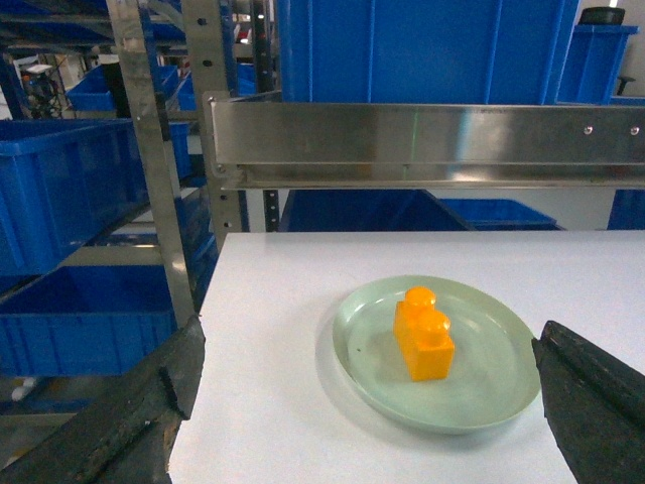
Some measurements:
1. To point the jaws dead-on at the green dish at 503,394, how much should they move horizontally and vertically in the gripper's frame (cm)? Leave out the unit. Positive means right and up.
[13.0, -19.4]
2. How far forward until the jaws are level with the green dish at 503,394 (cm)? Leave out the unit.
14.5
